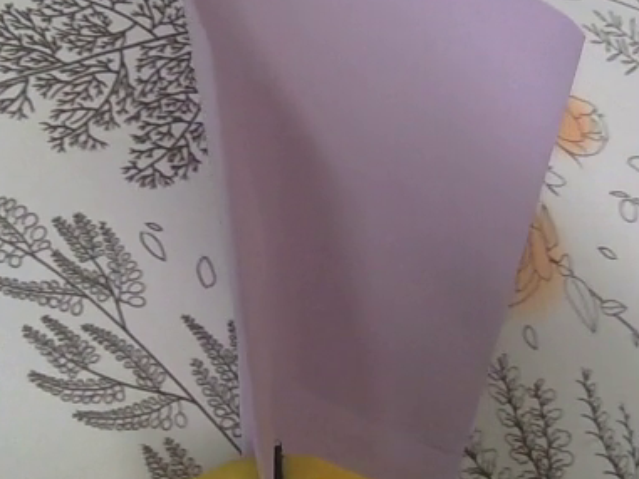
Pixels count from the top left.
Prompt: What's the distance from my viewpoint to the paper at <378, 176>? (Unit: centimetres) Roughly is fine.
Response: 13 cm

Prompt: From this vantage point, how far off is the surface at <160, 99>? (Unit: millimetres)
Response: 122 mm

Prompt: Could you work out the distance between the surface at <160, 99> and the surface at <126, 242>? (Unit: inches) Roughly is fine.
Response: 1 in

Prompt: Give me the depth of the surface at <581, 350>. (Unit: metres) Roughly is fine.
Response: 0.14 m

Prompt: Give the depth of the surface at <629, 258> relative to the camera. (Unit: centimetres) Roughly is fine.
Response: 15 cm

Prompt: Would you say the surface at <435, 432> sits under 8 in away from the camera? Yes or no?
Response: yes

